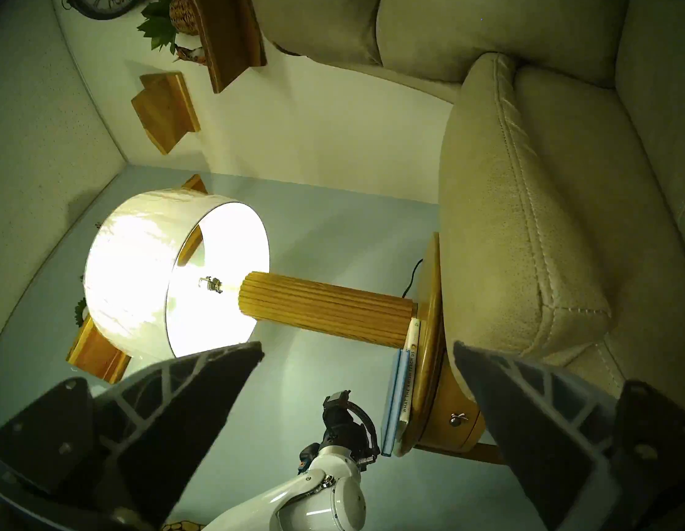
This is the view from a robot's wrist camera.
The depth of the spot at pixel [413, 235] is 1316mm.
From where the picture was taken, the spot at pixel [627, 237] is about 173mm away.
Of the spot at pixel [207, 55] and the spot at pixel [129, 154], the one nearer the lens is the spot at pixel [207, 55].
